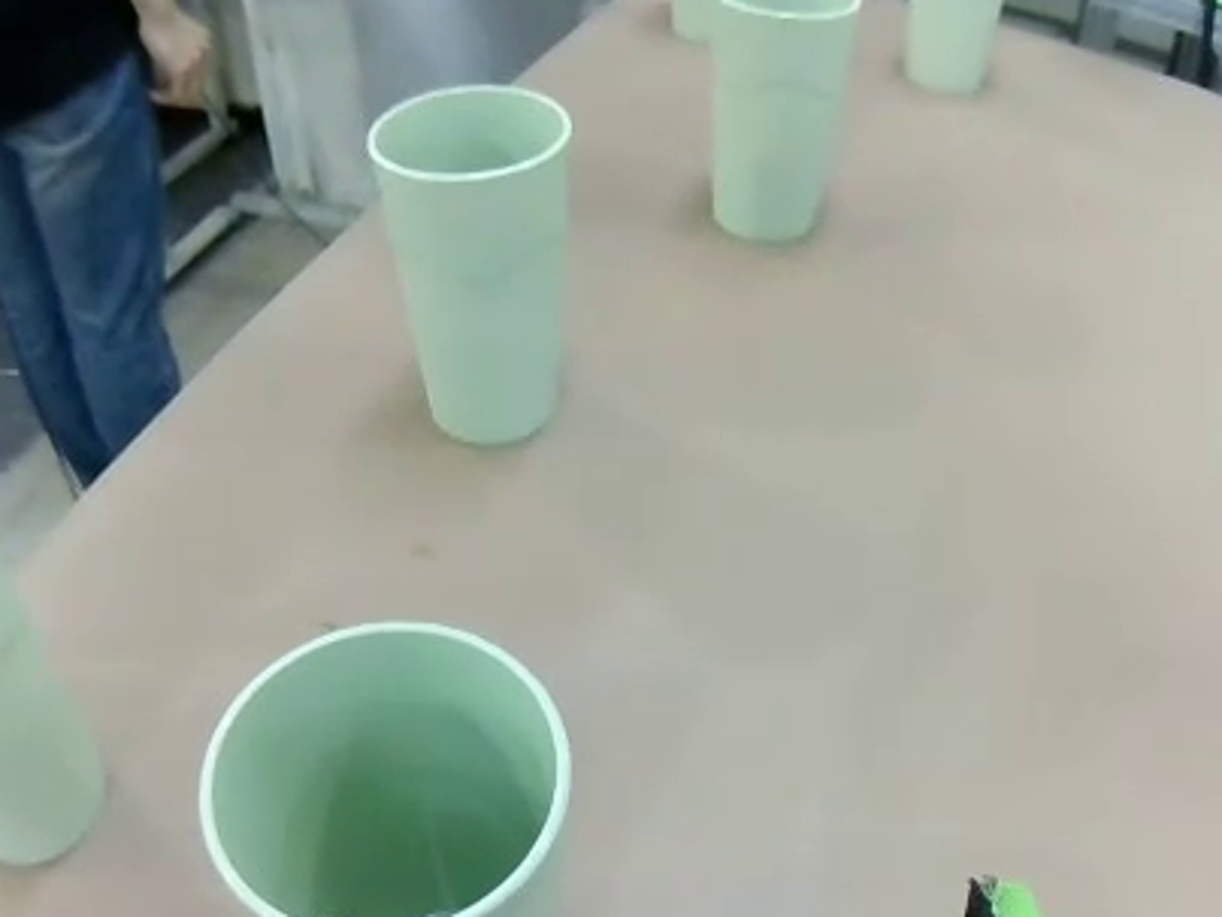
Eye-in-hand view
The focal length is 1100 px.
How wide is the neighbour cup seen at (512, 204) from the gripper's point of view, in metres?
About 0.076 metres
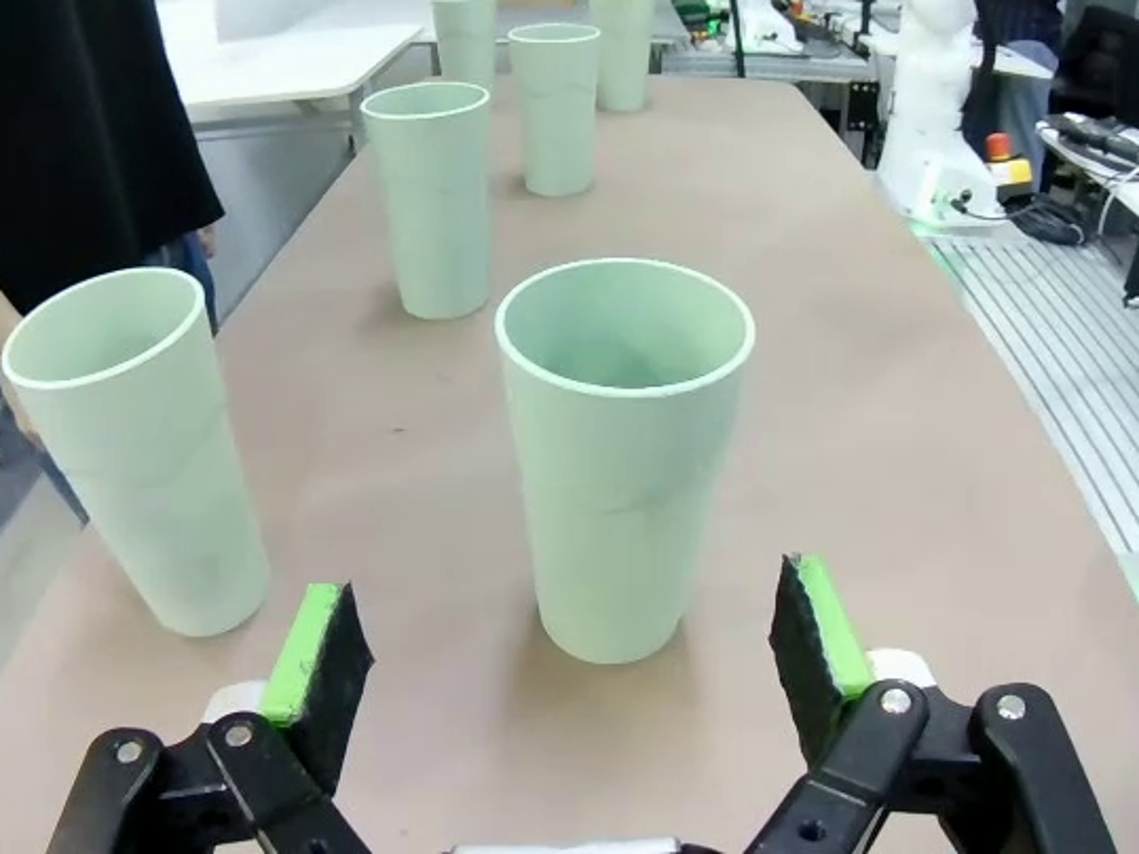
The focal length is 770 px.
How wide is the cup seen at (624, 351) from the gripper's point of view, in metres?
About 0.072 metres
